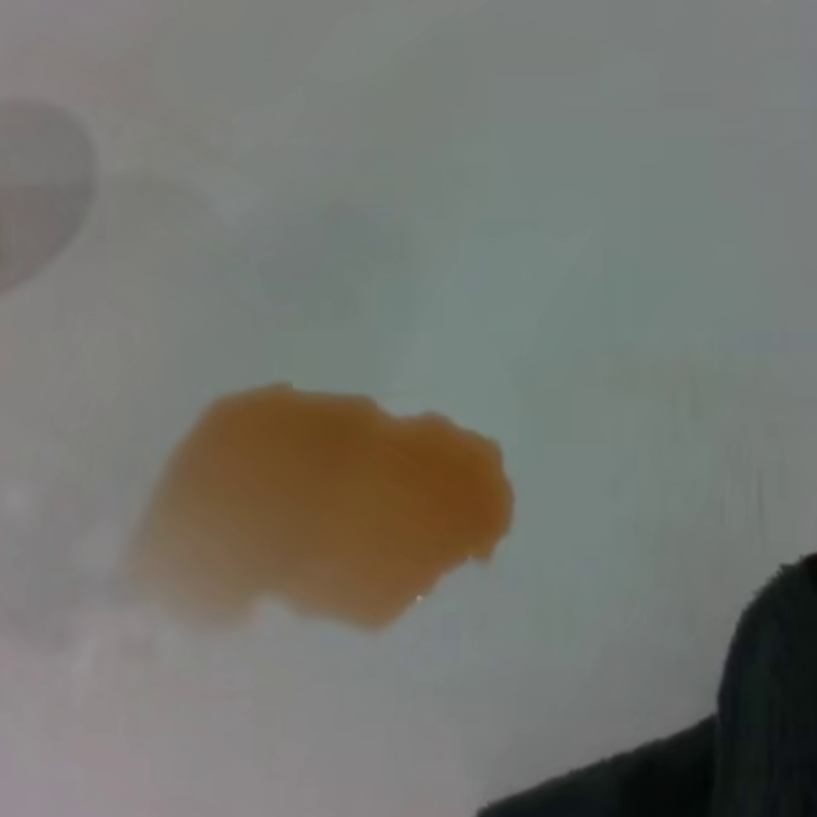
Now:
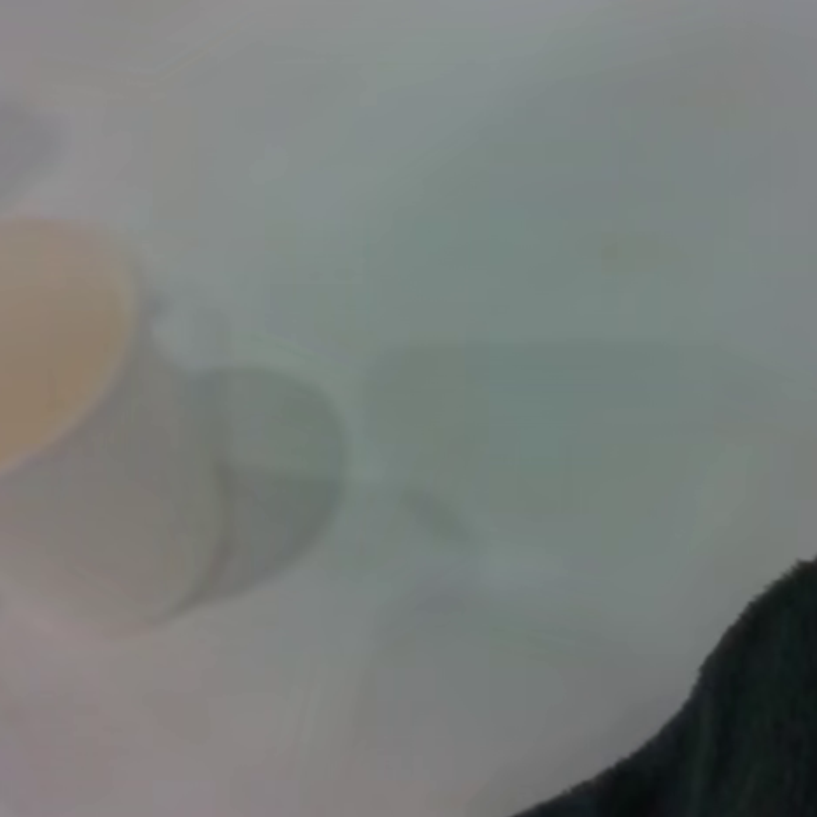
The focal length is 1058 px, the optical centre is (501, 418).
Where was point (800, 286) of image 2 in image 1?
out of view
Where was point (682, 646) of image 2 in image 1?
[380, 266]
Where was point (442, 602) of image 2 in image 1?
[181, 270]
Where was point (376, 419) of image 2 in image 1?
[110, 135]
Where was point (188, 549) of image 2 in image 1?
out of view
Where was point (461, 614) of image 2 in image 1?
[198, 277]
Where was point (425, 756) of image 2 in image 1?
[177, 387]
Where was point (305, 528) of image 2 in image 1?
[59, 234]
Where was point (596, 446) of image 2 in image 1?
[303, 123]
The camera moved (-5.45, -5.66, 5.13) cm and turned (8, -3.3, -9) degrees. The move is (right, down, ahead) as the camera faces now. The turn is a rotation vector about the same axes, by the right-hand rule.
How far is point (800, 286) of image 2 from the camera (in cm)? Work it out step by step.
Match in image 1: out of view, so can't triangulate
Depth by eye ≈ 29.5 cm
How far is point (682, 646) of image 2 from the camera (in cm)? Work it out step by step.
Match in image 1: (380, 266)
Lens distortion: small
Corrected for the turn = (380, 266) rotated by (-8, 3.3, 9) degrees = (456, 403)
Shift in y = 403 − 646 = -243 px
Pixels from centre = 403 − 418 = -15 px
Depth = (focal length × move down − pixels from centre × move ahead) / shift = (1058 × (-5.66) − (-15) × 5.13) / (-243) = (-5988.28 − (-76.95)) / (-243) = -5911.33 / (-243) = 24.3 cm
